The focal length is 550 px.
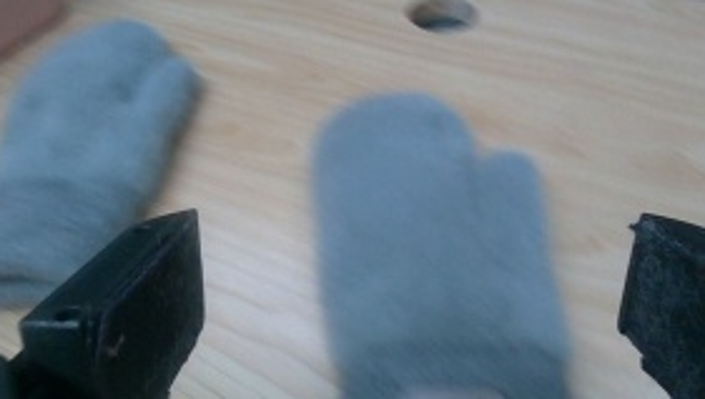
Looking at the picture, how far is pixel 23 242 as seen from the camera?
0.235m

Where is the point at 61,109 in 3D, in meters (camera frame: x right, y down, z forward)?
(-0.160, -0.049, 0.302)

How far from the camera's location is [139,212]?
27.4 cm

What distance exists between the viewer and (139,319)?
0.238ft

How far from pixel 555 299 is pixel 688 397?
138 millimetres

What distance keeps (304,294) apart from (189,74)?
15.6 cm

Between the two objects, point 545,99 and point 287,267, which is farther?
point 545,99

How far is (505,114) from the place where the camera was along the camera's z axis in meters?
0.324

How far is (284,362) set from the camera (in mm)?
228

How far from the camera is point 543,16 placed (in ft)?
1.282

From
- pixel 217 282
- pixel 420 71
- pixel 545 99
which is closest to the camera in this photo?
pixel 217 282

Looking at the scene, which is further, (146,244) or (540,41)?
(540,41)

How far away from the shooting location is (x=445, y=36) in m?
0.383

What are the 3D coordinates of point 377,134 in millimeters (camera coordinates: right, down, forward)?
(12, -32, 270)

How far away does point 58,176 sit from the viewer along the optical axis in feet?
0.893

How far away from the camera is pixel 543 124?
316 millimetres

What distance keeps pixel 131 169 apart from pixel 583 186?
230 millimetres

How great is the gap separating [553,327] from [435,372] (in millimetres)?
51

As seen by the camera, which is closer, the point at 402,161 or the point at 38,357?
the point at 38,357

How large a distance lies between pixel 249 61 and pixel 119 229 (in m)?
0.167

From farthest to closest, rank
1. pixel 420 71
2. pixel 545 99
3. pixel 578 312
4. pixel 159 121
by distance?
pixel 420 71, pixel 545 99, pixel 159 121, pixel 578 312

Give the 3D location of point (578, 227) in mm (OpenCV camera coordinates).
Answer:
(110, 14, 264)

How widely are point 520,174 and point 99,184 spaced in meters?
0.203
